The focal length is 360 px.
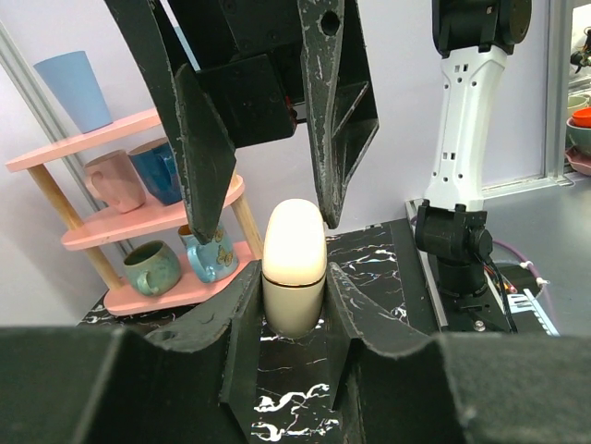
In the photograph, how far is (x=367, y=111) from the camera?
189 millimetres

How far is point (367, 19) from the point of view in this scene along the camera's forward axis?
2.173 ft

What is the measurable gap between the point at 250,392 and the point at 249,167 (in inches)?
28.95

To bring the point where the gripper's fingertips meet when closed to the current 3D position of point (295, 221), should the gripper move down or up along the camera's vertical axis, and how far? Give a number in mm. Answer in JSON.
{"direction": "up", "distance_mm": 21}

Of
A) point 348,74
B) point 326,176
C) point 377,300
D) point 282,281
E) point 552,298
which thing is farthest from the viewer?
point 377,300

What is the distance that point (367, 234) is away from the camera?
75.8 cm

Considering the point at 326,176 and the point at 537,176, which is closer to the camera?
the point at 326,176

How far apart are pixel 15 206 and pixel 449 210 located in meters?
0.801

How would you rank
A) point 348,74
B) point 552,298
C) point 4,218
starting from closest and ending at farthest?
point 348,74 < point 552,298 < point 4,218

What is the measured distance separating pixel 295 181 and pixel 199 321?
0.742 metres

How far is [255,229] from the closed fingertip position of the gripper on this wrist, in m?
0.568

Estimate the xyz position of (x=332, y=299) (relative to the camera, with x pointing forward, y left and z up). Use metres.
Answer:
(0.105, -0.011, -0.022)

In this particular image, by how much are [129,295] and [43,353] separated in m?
0.821

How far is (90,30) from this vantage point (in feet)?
2.326

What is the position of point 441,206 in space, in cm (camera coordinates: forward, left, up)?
(45.7, -18.5, 2.4)

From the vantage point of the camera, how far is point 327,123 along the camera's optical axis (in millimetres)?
146

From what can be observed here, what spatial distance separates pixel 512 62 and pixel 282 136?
0.659m

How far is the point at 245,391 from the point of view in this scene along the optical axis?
91mm

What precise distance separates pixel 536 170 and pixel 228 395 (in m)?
0.870

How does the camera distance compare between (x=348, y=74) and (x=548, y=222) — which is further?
(x=548, y=222)

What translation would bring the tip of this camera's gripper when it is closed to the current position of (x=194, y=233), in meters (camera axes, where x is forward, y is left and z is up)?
(0.013, 0.044, 0.016)

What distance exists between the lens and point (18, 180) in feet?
2.390

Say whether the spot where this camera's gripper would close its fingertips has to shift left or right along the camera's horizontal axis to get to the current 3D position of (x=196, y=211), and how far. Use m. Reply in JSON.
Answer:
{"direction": "left", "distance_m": 0.043}

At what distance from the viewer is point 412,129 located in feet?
2.455

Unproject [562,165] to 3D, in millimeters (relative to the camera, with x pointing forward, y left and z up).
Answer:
(720, -538, 122)

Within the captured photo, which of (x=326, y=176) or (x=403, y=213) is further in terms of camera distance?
(x=403, y=213)

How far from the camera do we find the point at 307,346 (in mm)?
541
